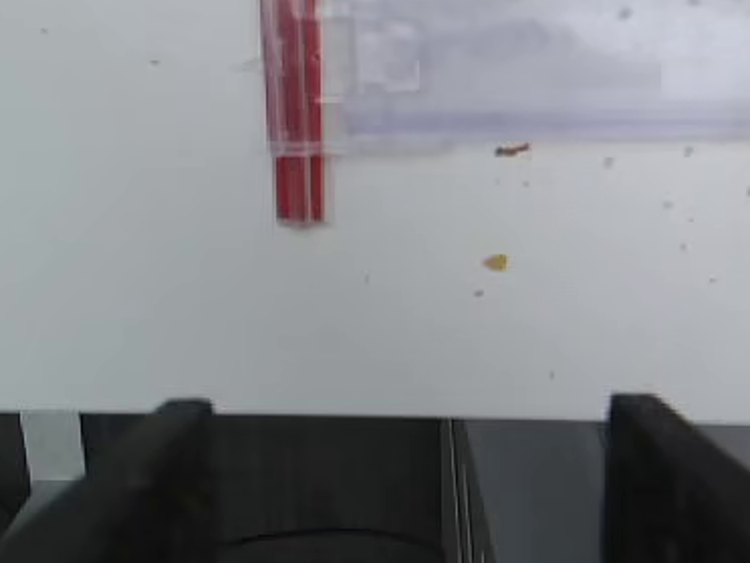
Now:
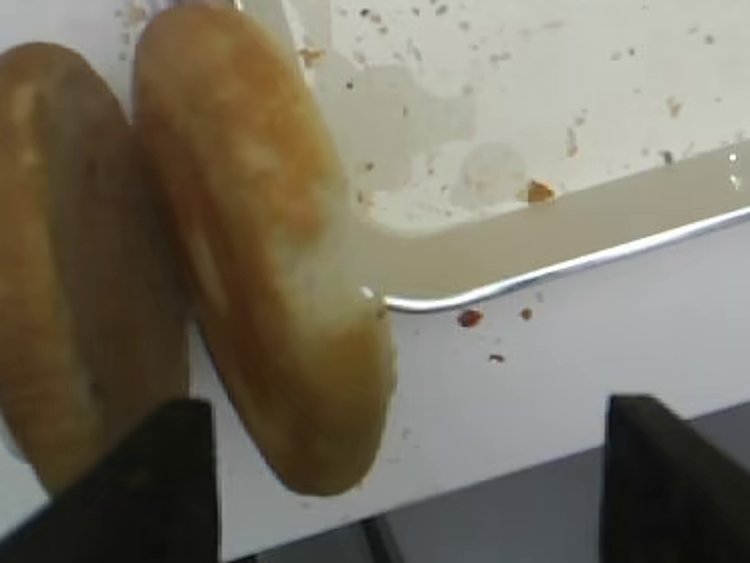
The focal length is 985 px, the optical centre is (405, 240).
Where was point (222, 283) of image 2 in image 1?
out of view
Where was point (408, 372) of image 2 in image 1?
out of view
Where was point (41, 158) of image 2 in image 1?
out of view
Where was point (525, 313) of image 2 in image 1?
out of view
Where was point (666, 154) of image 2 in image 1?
out of view
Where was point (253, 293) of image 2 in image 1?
out of view
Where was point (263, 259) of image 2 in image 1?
out of view
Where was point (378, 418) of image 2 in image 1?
out of view
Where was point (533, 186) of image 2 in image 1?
out of view
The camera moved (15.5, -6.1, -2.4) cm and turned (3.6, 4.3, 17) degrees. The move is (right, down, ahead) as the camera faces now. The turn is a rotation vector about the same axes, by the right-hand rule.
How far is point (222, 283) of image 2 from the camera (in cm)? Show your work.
Match in image 1: out of view, so can't triangulate
Estimated depth ≈ 16.6 cm
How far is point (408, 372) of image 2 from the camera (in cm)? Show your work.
Match in image 1: out of view, so can't triangulate
Estimated depth ≈ 25.1 cm
